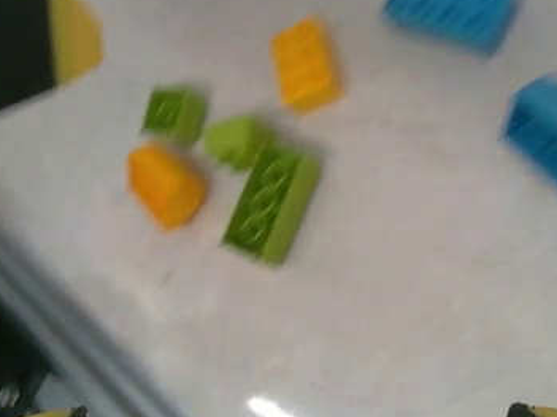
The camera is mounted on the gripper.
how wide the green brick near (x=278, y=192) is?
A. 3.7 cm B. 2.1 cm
A
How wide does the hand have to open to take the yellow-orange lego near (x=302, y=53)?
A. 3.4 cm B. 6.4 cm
A
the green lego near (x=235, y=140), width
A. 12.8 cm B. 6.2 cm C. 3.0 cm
C
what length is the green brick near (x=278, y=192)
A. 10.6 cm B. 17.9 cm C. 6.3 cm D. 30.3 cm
C
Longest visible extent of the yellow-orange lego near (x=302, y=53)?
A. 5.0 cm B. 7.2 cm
A
